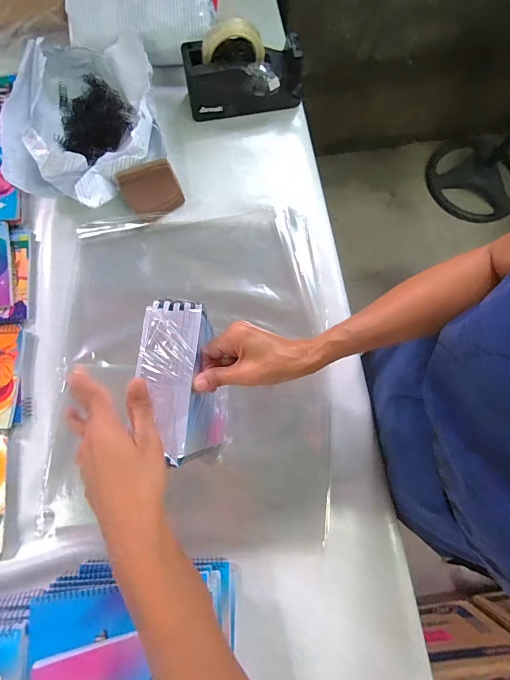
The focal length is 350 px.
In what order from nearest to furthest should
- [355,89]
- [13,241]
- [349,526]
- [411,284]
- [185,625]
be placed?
1. [185,625]
2. [411,284]
3. [349,526]
4. [13,241]
5. [355,89]

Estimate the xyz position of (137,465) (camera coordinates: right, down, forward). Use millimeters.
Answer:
(-86, 91, 256)

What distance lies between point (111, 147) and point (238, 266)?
0.335 metres

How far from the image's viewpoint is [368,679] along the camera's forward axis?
450mm

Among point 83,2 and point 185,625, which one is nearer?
point 185,625

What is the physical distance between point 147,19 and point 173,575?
0.793m

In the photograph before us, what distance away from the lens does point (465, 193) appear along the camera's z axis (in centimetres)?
156.5

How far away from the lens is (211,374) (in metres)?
0.346

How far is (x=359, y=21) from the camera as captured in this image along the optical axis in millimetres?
1203

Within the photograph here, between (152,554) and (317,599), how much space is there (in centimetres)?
35.2

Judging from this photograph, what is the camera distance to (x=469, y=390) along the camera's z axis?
0.265 metres

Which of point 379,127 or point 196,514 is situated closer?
point 196,514

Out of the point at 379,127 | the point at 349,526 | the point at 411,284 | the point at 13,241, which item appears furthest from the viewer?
the point at 379,127

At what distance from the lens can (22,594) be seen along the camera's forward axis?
1.485 feet

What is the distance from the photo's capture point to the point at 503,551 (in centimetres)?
22.2

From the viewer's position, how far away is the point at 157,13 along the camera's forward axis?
572 mm

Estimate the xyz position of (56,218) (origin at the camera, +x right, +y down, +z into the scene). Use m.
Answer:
(-0.335, -0.205, 0.572)

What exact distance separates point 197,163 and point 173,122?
0.126m

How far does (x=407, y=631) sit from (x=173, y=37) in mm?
968

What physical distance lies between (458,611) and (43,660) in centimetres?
113.1

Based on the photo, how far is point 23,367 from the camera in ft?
1.703

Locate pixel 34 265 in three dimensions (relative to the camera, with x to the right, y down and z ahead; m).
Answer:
(-0.361, -0.122, 0.559)

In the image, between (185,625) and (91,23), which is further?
(91,23)
